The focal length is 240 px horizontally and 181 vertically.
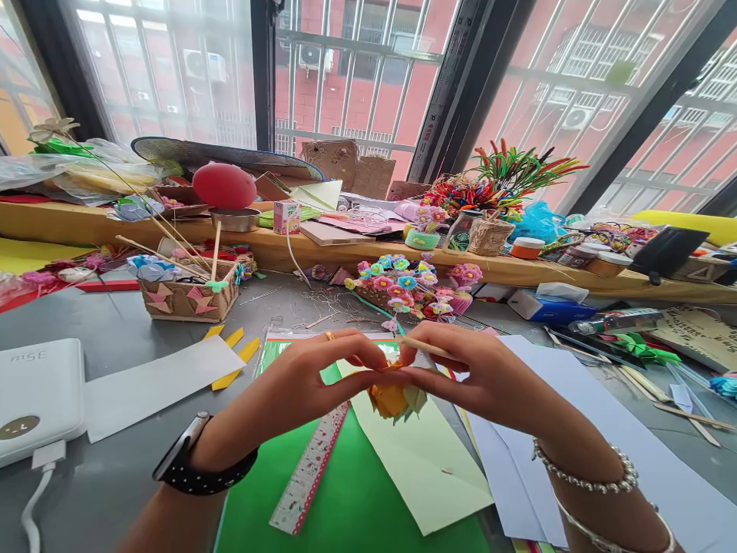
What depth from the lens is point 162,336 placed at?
1.111 ft

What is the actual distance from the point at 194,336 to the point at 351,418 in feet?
0.856

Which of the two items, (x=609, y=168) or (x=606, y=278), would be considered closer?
(x=606, y=278)

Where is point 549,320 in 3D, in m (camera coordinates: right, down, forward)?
(0.414, 0.133, 0.579)

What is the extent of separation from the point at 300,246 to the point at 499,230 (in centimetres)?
43.8

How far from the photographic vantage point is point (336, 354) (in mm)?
163

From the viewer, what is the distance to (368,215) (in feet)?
2.448

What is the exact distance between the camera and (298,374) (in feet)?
0.495

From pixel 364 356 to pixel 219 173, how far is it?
1.652 ft

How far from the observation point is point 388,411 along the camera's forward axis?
17.7cm

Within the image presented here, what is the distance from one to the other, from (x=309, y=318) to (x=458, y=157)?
1009mm

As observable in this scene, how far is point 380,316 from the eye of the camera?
0.489m

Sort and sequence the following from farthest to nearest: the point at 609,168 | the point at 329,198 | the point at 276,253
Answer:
1. the point at 609,168
2. the point at 329,198
3. the point at 276,253

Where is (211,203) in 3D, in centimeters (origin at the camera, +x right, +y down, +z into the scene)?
(-31.8, -19.6, 47.3)

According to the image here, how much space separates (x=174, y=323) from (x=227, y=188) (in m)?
0.339

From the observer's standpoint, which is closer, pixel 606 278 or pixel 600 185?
pixel 606 278

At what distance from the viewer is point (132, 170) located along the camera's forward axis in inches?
23.92

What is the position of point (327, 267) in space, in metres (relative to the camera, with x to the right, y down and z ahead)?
(-0.102, -0.030, 0.591)

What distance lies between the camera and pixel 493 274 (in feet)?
2.000

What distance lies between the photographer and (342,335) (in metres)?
0.181

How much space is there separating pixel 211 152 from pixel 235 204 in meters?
0.454

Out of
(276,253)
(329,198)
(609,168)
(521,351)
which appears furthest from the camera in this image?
(609,168)

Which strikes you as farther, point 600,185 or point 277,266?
point 600,185
